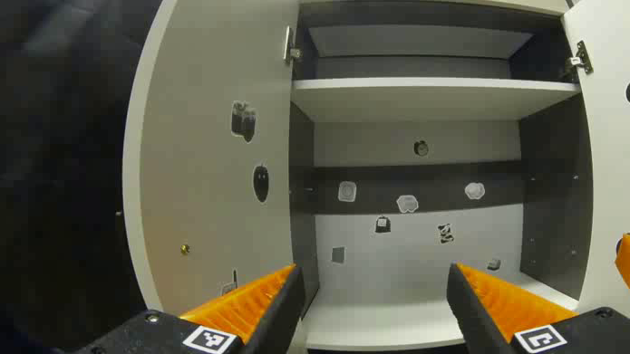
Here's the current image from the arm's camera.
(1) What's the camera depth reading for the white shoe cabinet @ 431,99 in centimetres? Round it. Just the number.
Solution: 42
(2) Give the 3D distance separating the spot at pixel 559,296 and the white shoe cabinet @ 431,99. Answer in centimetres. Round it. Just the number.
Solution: 50
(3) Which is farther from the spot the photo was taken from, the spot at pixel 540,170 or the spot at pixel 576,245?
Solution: spot at pixel 540,170
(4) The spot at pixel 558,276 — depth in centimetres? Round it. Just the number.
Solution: 38
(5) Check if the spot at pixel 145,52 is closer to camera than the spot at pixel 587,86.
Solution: Yes
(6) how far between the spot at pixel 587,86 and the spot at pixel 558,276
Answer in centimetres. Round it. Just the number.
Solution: 41
